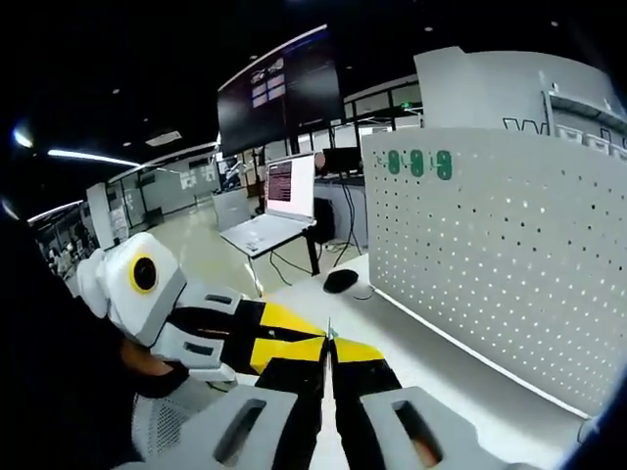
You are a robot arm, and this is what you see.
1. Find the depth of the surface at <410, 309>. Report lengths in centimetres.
41.1
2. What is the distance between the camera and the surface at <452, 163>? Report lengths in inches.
9.5
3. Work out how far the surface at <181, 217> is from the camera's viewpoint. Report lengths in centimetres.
508.0
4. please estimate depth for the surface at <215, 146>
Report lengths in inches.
196.0
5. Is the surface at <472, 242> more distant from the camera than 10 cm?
Yes
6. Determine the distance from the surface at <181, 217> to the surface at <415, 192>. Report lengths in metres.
6.552
